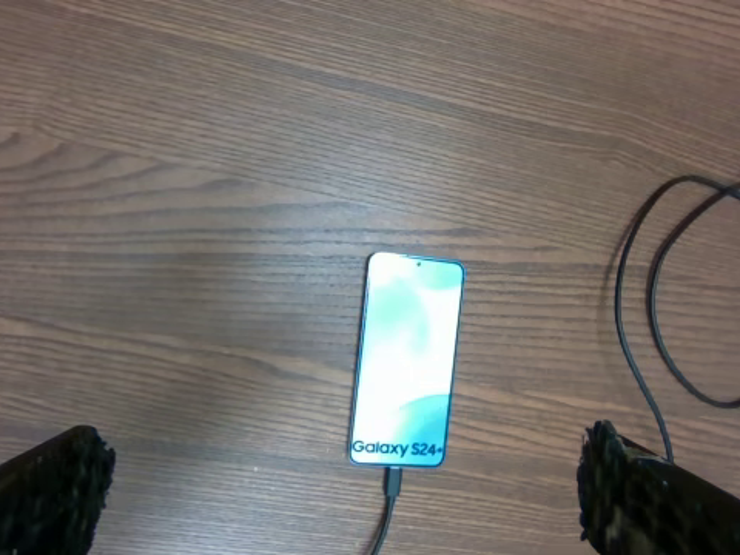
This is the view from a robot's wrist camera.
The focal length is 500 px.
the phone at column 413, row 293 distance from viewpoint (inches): 14.8
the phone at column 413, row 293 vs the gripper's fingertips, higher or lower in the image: higher
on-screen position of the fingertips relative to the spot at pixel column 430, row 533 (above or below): above
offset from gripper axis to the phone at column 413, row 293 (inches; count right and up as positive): [1.9, -4.1]
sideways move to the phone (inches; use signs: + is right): 1.9
